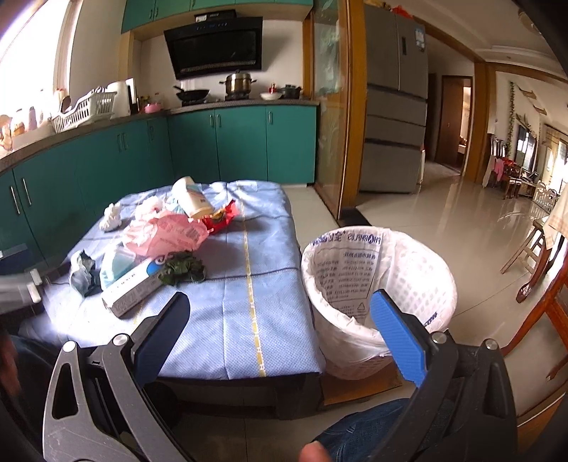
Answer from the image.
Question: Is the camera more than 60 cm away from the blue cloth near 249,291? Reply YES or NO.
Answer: NO

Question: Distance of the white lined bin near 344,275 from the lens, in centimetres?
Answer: It's about 46.5 cm away.

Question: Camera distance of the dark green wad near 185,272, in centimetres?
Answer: 29.1 cm or so.

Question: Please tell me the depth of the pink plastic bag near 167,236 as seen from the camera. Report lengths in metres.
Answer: Somewhere near 0.285 m.

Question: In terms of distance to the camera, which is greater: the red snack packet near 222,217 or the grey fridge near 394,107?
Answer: It's the grey fridge.

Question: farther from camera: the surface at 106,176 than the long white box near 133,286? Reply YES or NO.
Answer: YES

